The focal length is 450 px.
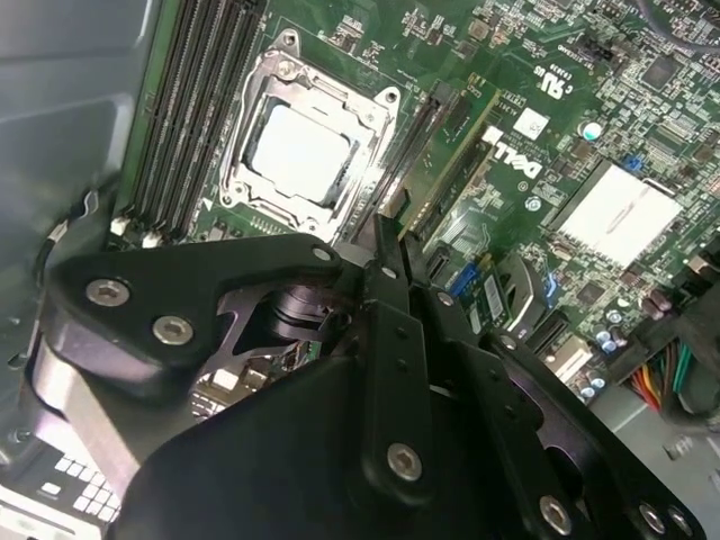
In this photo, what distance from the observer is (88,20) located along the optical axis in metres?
0.177

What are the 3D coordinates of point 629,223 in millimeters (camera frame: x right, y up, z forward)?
(136, 22, 222)

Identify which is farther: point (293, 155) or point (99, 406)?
point (293, 155)

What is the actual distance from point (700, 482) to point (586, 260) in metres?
0.117

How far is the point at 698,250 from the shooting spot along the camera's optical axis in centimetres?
23.6

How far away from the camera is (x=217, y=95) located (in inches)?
8.97

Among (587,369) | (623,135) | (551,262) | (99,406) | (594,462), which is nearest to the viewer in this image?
(99,406)

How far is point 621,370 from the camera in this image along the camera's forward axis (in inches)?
10.09

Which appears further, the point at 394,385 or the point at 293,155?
the point at 293,155

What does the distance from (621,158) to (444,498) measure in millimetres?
211

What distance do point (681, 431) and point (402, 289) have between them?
0.193m

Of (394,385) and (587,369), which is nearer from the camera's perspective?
(394,385)

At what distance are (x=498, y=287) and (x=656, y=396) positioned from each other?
0.368 ft

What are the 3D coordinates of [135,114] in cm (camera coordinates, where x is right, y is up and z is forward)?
(-12.1, 8.3, 24.1)

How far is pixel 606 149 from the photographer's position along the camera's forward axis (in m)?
0.218

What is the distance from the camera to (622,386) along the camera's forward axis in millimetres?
272

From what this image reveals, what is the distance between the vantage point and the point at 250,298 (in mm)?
99

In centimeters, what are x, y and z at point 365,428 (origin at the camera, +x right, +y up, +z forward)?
(0.1, -2.4, 6.7)

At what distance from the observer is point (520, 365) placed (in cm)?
11.4

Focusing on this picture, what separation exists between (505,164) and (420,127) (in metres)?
0.048

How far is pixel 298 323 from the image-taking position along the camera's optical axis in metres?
0.113

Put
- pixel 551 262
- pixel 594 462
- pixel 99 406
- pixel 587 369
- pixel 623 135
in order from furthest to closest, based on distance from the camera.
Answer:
pixel 587 369
pixel 551 262
pixel 623 135
pixel 594 462
pixel 99 406

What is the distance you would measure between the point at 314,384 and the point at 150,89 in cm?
21.5
